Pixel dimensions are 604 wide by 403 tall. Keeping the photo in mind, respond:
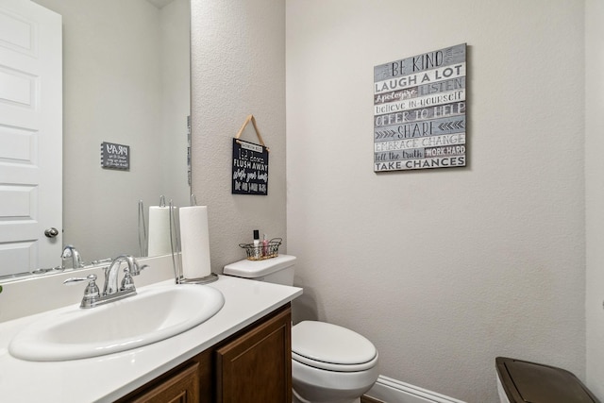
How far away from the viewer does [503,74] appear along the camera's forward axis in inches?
49.3

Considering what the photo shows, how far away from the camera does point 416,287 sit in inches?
57.2

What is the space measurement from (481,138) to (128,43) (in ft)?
5.25

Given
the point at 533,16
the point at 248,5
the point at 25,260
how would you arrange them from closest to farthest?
the point at 25,260 < the point at 533,16 < the point at 248,5

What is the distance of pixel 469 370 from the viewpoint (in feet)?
4.34

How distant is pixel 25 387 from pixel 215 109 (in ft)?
4.02

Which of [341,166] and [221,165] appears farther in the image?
[341,166]

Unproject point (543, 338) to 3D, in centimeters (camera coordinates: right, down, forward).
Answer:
(105, 59, 118)

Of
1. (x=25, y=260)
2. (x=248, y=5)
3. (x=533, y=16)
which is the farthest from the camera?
(x=248, y=5)

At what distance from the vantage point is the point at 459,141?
1.32 meters

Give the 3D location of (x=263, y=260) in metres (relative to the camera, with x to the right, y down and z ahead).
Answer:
(-0.22, 0.33, 1.53)

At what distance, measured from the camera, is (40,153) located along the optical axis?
33.1 inches

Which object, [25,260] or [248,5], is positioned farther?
[248,5]

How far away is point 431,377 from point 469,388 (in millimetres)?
168

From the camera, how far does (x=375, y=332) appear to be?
1.58 metres

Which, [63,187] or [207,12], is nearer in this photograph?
[63,187]

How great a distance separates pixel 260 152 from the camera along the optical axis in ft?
5.47

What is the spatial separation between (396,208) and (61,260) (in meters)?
1.46

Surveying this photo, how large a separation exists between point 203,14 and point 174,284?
4.22ft

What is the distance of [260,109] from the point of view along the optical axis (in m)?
1.69

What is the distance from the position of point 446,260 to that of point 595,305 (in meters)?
0.52

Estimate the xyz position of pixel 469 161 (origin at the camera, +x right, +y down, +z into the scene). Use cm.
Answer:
(82, -19, 133)

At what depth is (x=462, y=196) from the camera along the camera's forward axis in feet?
4.41
